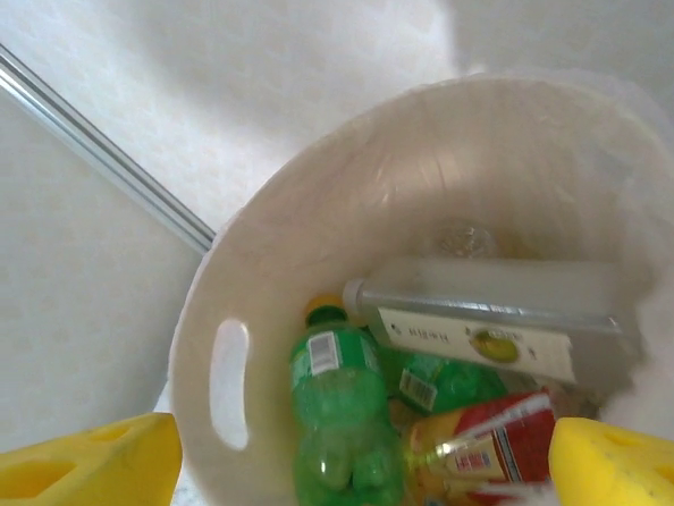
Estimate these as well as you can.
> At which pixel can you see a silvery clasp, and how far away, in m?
can't see any silvery clasp
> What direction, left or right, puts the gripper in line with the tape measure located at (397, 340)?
not in frame
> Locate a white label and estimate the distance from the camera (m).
(531, 348), 0.240 m
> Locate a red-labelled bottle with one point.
(488, 450)
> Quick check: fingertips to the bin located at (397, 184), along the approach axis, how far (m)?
0.266 m
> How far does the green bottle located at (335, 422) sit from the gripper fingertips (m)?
0.163 m
